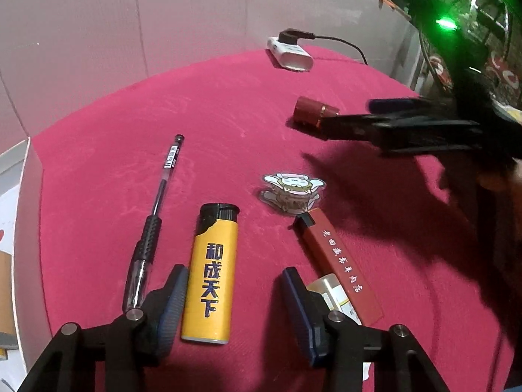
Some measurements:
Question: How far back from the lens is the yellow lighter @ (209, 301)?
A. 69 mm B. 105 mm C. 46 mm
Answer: B

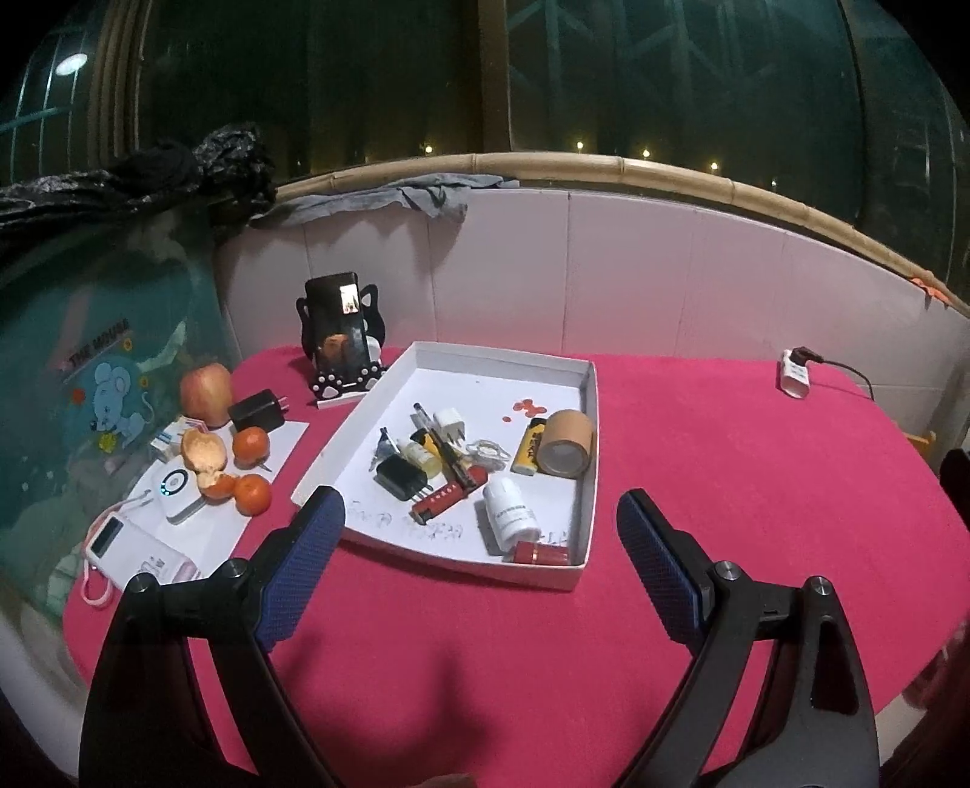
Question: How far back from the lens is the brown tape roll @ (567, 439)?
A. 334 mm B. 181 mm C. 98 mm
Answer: A

